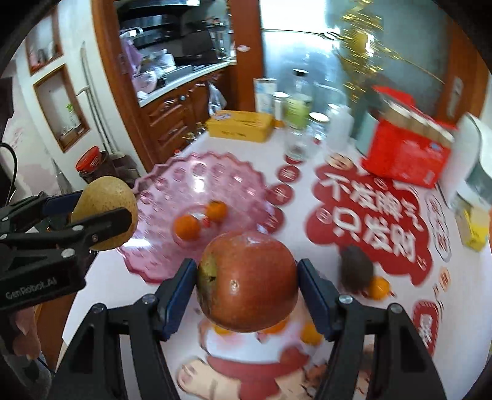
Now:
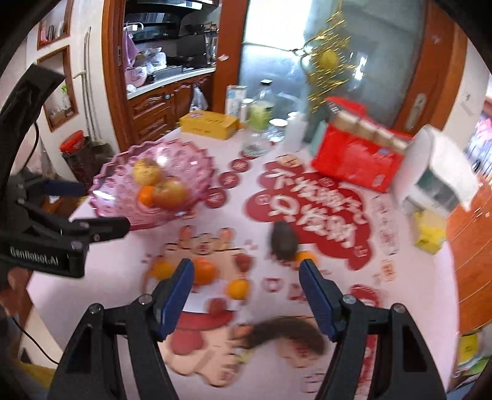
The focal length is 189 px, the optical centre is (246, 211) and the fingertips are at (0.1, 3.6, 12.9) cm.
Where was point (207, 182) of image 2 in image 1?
[261, 202]
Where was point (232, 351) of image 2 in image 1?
[306, 392]
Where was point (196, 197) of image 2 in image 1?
[250, 223]
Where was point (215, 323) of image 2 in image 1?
[288, 369]
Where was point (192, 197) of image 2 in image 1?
[245, 223]
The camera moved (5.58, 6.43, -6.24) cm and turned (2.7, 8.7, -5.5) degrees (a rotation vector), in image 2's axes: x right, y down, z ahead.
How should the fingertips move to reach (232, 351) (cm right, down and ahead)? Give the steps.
Match in image 1: (306, 392)
Lens distortion: too large to triangulate
Estimated depth ≈ 22.1 cm
Right of the camera ≈ -2.1 cm
Down from the camera ≈ 20.5 cm
Offset = (right, down, depth) − fingertips = (-2.1, 20.5, 22.1) − (0.1, 3.6, 12.9) = (-2.2, 16.9, 9.2) cm
Between the fingers? no
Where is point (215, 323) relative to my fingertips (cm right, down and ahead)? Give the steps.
Match in image 1: (288, 369)
Lens distortion: too large to triangulate
Estimated depth ≈ 24.7 cm
Right of the camera ≈ -4.7 cm
Down from the camera ≈ 17.0 cm
Offset = (right, down, depth) − fingertips = (-4.7, 17.0, 24.7) − (0.1, 3.6, 12.9) = (-4.8, 13.4, 11.8) cm
Between the fingers? no
